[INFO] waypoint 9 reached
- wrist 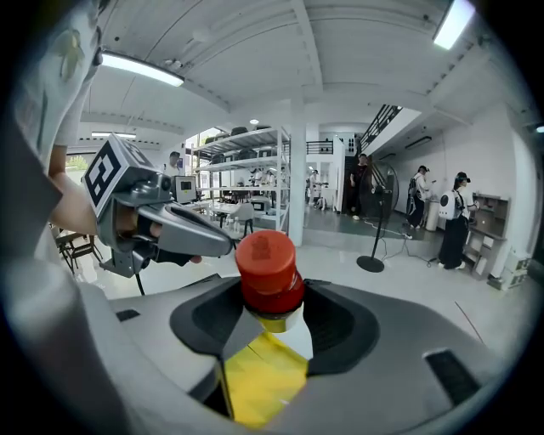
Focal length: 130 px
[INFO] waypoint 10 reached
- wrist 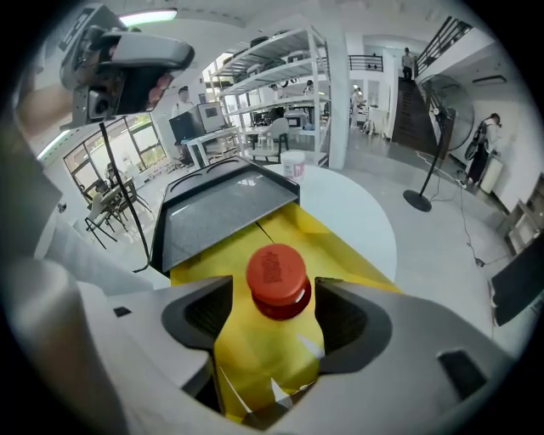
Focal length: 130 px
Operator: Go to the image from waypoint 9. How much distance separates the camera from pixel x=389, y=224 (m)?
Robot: 2.57
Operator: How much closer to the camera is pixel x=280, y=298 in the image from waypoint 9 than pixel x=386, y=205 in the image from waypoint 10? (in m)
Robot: 1.13
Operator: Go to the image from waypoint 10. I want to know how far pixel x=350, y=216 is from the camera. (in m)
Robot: 0.21
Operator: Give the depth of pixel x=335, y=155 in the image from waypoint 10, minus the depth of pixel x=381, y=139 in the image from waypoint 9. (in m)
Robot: -1.33
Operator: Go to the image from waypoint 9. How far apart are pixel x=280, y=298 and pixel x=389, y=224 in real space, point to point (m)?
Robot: 3.85
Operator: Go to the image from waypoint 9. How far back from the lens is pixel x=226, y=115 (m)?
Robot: 2.45
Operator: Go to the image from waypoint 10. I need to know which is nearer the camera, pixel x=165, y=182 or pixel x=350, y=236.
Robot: pixel x=350, y=236
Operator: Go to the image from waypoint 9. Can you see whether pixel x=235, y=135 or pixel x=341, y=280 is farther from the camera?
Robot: pixel x=235, y=135
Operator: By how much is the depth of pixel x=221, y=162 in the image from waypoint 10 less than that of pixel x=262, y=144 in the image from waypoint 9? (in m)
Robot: 2.02
